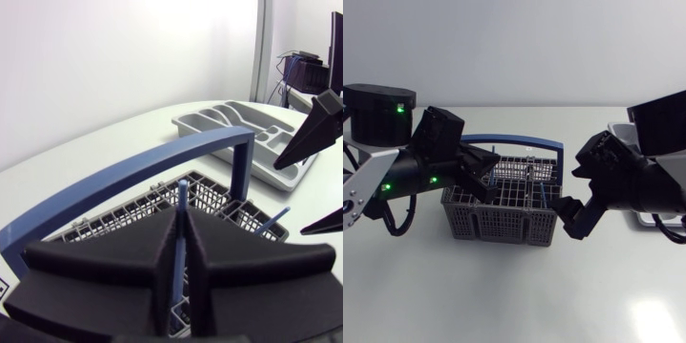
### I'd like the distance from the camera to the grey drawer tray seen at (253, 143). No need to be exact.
The depth is 8 inches.

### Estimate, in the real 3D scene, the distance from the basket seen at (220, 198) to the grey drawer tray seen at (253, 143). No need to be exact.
The distance is about 3 inches.

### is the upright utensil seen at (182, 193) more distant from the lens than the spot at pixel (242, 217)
No

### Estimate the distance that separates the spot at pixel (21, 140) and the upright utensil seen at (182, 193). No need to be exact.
Best guess: 24 inches.

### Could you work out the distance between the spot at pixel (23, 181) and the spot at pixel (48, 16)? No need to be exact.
My estimate is 17 inches.

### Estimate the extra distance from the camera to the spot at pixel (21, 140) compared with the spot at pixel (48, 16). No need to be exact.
It's 5 inches deeper.

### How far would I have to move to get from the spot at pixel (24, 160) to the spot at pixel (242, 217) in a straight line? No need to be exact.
It's about 24 inches.

